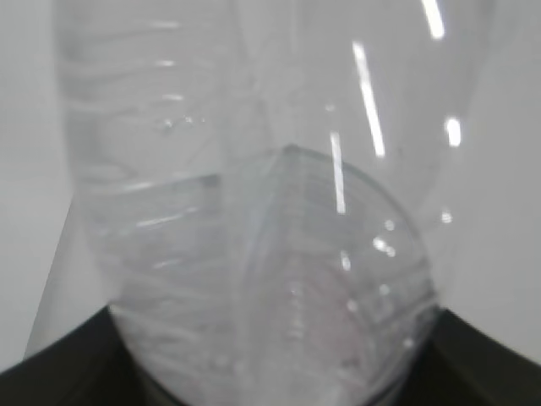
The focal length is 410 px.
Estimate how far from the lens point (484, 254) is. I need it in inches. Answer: That's 14 inches.
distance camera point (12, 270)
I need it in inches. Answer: That's 16 inches.
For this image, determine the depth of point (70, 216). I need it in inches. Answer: Estimated at 19 inches.
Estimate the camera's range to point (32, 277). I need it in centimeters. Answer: The camera is 43 centimeters from point (32, 277).
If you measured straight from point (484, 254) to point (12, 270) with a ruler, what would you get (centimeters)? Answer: roughly 43 centimeters
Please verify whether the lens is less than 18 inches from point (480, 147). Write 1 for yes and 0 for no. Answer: 1
